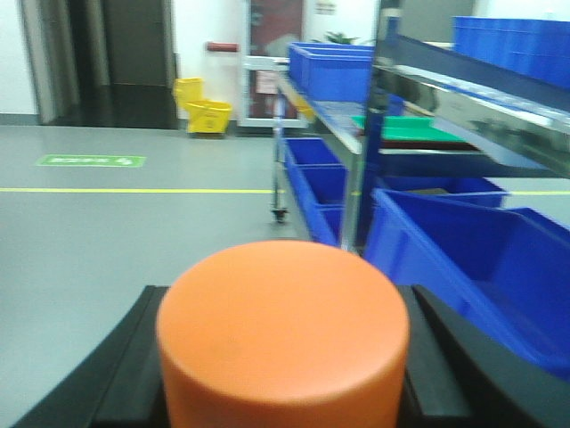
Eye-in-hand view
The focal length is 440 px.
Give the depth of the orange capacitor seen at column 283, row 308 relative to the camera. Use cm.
8 centimetres
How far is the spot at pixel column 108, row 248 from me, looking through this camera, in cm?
223 centimetres
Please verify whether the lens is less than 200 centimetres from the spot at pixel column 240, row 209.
no
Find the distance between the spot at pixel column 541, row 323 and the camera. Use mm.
828 millimetres
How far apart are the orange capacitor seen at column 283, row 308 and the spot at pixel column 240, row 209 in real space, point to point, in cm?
270 centimetres
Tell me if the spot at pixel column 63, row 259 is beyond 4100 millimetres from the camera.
no
